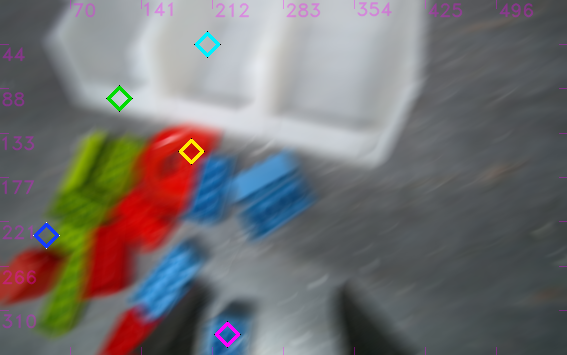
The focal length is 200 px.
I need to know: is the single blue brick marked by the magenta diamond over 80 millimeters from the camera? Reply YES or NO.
YES.
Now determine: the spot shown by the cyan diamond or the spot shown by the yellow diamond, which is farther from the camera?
The spot shown by the cyan diamond.
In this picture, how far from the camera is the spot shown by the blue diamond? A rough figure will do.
245 millimeters.
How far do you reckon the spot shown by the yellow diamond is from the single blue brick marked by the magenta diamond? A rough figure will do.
171 millimeters.
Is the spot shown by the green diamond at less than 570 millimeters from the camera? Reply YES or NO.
YES.
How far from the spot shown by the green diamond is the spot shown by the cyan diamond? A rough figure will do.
123 millimeters.
